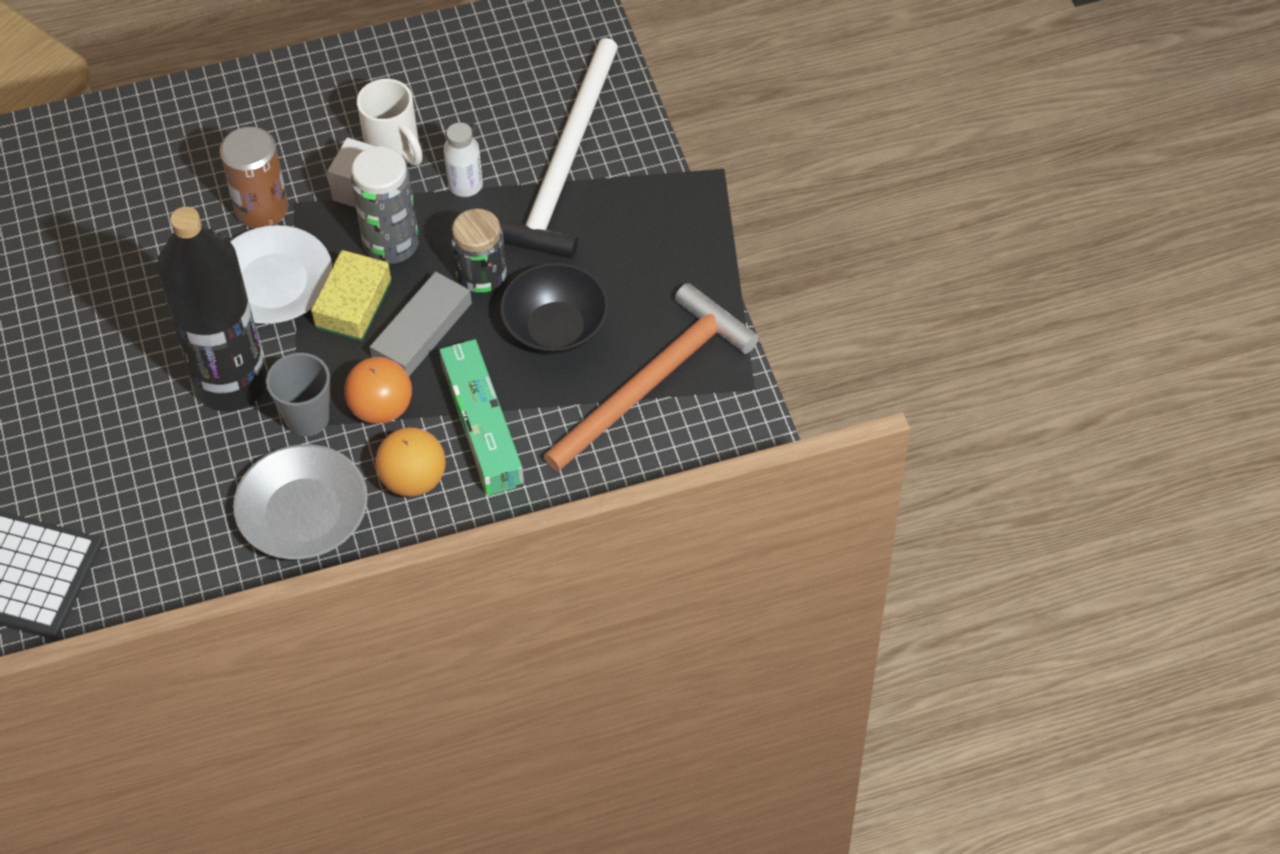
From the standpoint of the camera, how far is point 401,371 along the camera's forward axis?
2.79 m

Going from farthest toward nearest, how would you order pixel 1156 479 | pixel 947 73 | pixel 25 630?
pixel 947 73 → pixel 1156 479 → pixel 25 630

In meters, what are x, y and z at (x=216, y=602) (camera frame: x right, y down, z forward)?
(-0.394, 0.163, 2.267)

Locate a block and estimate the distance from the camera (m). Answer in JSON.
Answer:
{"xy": [422, 322], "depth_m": 2.869}

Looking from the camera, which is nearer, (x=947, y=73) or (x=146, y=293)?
(x=146, y=293)

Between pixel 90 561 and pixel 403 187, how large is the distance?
56.1cm

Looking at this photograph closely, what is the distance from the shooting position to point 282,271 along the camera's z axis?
2942 mm

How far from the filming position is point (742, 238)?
4.04 m

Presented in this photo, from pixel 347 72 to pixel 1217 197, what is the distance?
165.0 cm

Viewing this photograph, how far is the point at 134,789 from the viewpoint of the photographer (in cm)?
248.4

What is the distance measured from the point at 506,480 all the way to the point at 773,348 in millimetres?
1238

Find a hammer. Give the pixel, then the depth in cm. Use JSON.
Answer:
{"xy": [562, 165], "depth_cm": 299.9}

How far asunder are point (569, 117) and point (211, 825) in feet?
3.27

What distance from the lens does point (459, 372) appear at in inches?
110.88

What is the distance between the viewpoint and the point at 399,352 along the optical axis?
284.7 cm

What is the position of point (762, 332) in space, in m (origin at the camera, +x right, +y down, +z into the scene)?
(0.198, -0.153, 3.942)

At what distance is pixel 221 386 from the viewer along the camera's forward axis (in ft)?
9.17

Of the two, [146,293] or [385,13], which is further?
[385,13]

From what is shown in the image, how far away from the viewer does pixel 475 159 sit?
2.96m
